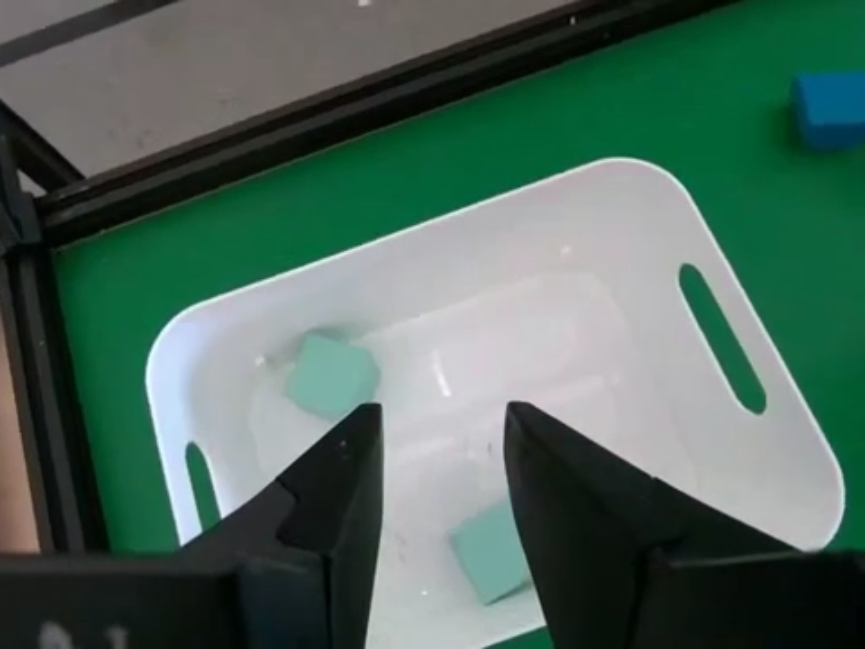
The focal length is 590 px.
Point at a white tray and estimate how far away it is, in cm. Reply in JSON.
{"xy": [509, 303], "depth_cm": 28.1}
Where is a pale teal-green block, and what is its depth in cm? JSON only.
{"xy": [485, 539], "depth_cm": 24.3}
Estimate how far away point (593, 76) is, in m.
0.310
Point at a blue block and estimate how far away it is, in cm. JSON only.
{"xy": [846, 116], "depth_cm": 26.8}
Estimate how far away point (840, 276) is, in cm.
27.0
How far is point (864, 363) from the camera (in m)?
0.259
